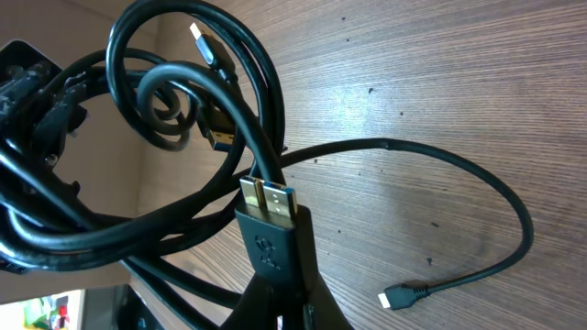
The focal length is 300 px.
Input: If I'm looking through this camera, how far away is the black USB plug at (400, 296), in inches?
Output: 11.1 in.
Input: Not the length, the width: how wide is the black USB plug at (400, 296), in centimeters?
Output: 2.1 cm.
